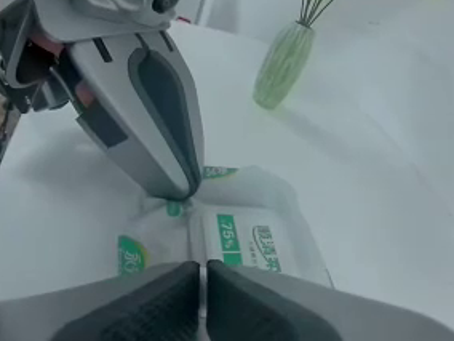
- width (the vase at <285, 61>): 56 mm
- the vase at <285, 61> camera distance: 323 mm
